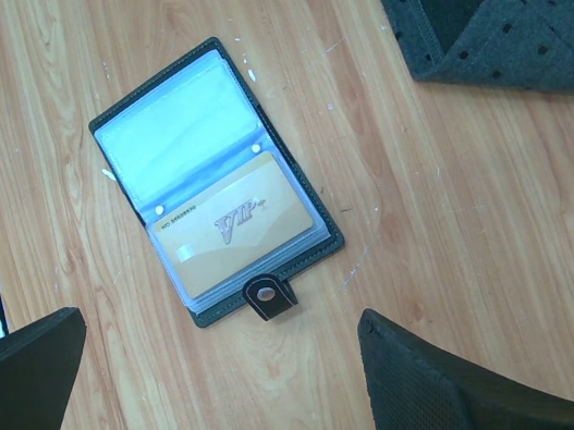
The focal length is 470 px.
gripper opening for the tan card (centimeters) ... 5.3
sensor-to-tan card distance (centimeters) ... 27.6
the tan card major axis length (centimeters) ... 8.4
